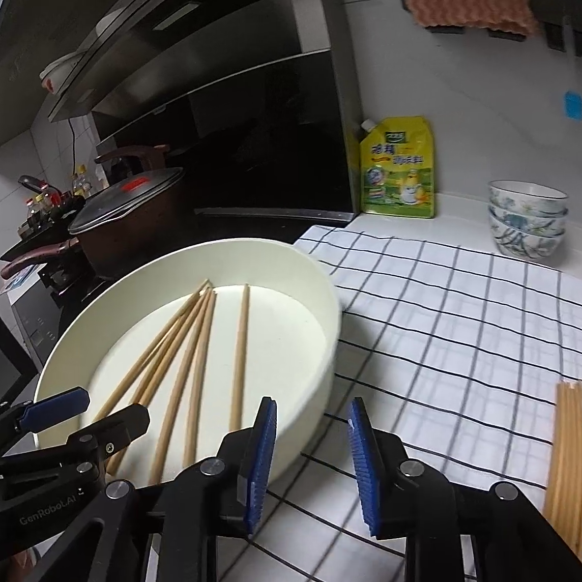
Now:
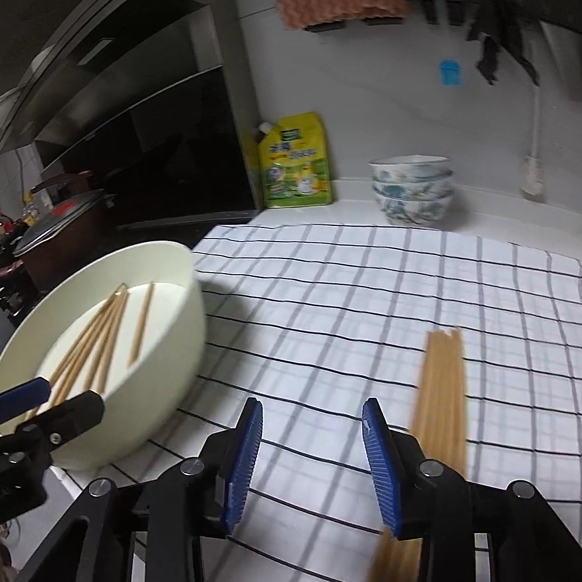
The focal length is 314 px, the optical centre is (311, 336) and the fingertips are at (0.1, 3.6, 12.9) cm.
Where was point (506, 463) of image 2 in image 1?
out of view
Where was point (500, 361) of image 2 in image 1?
out of view
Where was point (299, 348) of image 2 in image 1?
[437, 391]
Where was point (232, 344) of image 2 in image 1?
[360, 376]
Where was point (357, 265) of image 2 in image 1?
[481, 297]
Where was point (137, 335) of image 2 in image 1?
[240, 345]
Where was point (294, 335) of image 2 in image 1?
[429, 373]
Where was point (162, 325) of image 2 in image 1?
[267, 340]
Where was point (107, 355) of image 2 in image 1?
[199, 361]
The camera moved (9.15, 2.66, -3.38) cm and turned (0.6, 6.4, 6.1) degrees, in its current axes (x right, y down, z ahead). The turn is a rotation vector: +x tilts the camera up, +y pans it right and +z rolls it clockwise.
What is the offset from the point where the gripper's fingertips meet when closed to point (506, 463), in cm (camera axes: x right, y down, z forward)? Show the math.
In image 1: out of view, so can't triangulate
Estimated depth ~ 17.5 cm
Right of the camera ~ 13.6 cm
Down from the camera ~ 8.9 cm
Offset = (right, down, depth) - fingertips = (13.6, 8.9, 17.5) - (0.1, 3.6, 12.9) = (13.5, 5.3, 4.6) cm
Between the fingers? no
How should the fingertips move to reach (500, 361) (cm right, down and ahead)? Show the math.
In image 1: out of view, so can't triangulate
Estimated depth ~ 23.7 cm
Right of the camera ~ 16.5 cm
Down from the camera ~ 2.1 cm
Offset = (right, down, depth) - fingertips = (16.5, 2.1, 23.7) - (0.1, 3.6, 12.9) = (16.4, -1.5, 10.8) cm
Between the fingers? no
